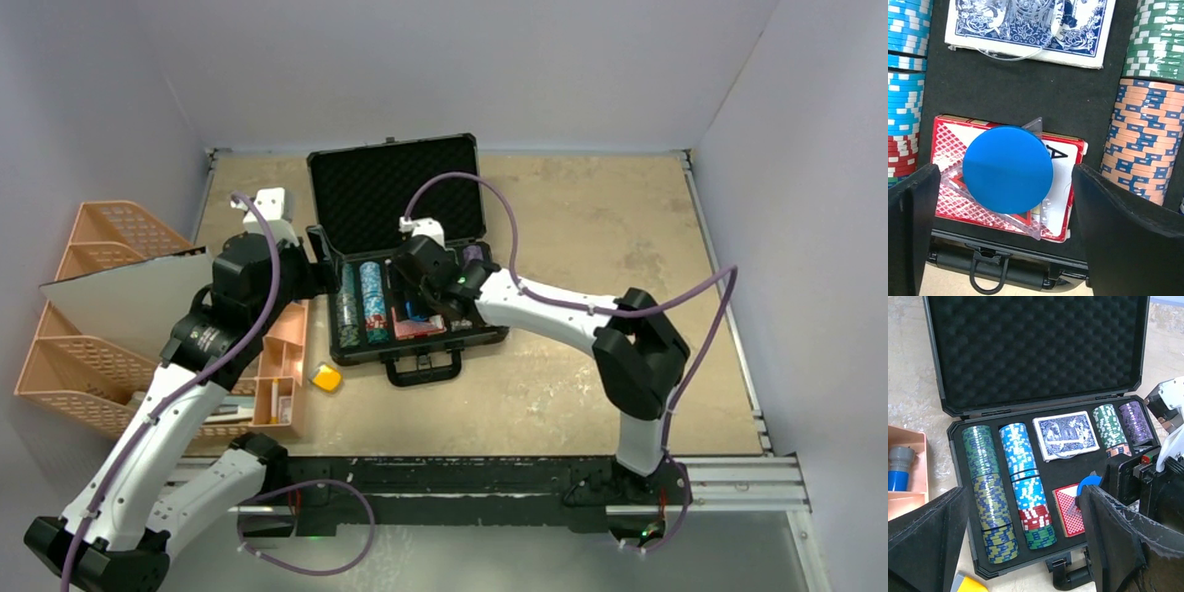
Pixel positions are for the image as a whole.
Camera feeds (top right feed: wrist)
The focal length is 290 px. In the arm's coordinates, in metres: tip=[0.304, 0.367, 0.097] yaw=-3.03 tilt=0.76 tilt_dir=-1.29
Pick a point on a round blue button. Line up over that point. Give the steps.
Round blue button: at (1007, 168)
Spot straight below the gripper: (1008, 166)
Gap right in the image ~ 0.000 m
Gap up in the image ~ -0.002 m
Image right, in the arm's axes = (cos(yaw), sin(yaw)) = (cos(-3.03), sin(-3.03)) = (-0.994, -0.111)
Image up, in the arm's axes = (-sin(yaw), cos(yaw)) = (0.111, -0.994)
Move = gap right * image right + gap up * image up = 0.000 * (-0.994, -0.111) + (-0.002) * (0.111, -0.994) = (0.000, 0.002) m
New position = tip + move = (0.304, 0.367) + (0.000, 0.002) = (0.304, 0.369) m
Distance to move = sqrt(0.000**2 + 0.002**2) = 0.002 m
Lined up before the move (within 0.02 m)? 0.002 < 0.02, so yes
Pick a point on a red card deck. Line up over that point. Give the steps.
Red card deck: at (950, 148)
Spot straight below the gripper: (1008, 166)
Gap right in the image ~ -0.038 m
Gap up in the image ~ 0.005 m
Image right, in the arm's axes = (cos(yaw), sin(yaw)) = (cos(-3.03), sin(-3.03)) = (-0.994, -0.111)
Image up, in the arm's axes = (-sin(yaw), cos(yaw)) = (0.111, -0.994)
Move = gap right * image right + gap up * image up = -0.038 * (-0.994, -0.111) + 0.005 * (0.111, -0.994) = (0.038, -0.001) m
New position = tip + move = (0.304, 0.367) + (0.038, -0.001) = (0.342, 0.366) m
Distance to move = sqrt(0.038**2 + (-0.001)**2) = 0.038 m
Lined up before the move (within 0.02 m)? 0.038 >= 0.02, so no
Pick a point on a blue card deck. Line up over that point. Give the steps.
Blue card deck: at (1031, 14)
Spot straight below the gripper: (1008, 166)
Gap right in the image ~ 0.010 m
Gap up in the image ~ 0.080 m
Image right, in the arm's axes = (cos(yaw), sin(yaw)) = (cos(-3.03), sin(-3.03)) = (-0.994, -0.111)
Image up, in the arm's axes = (-sin(yaw), cos(yaw)) = (0.111, -0.994)
Move = gap right * image right + gap up * image up = 0.010 * (-0.994, -0.111) + 0.080 * (0.111, -0.994) = (-0.001, -0.081) m
New position = tip + move = (0.304, 0.367) + (-0.001, -0.081) = (0.303, 0.286) m
Distance to move = sqrt((-0.001)**2 + (-0.081)**2) = 0.081 m
Lined up before the move (within 0.02 m)? 0.081 >= 0.02, so no
